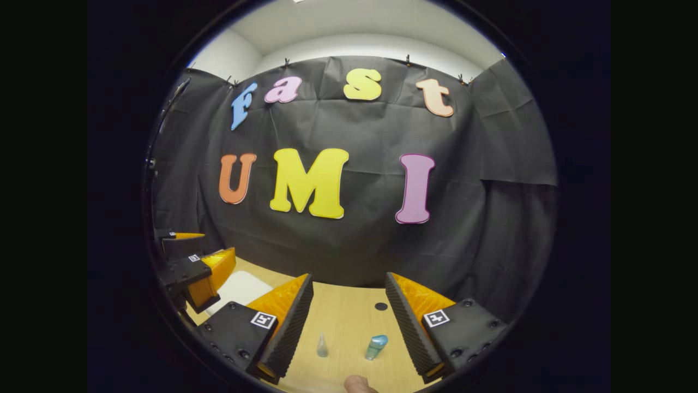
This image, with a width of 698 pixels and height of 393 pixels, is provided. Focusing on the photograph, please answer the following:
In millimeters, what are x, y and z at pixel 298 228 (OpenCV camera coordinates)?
(-204, 77, 755)

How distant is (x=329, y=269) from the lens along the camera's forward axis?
77.5 centimetres

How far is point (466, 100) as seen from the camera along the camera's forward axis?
0.577 metres

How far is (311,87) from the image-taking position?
2.159 ft

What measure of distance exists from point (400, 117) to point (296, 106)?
47.4 cm

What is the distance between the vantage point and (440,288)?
72.8cm

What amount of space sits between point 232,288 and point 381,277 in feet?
2.217

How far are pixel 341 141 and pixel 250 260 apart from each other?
2.736 ft

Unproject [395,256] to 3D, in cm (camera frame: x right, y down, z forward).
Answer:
(20.9, 21.0, 72.1)

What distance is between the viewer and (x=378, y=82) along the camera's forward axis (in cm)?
61.7

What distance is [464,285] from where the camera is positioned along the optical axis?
724mm

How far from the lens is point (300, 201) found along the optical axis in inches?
29.15

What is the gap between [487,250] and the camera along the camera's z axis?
668mm

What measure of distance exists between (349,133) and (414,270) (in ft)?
2.372

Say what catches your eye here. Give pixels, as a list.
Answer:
- teal bottle (376, 347)
- small clear cone-shaped bottle (322, 345)
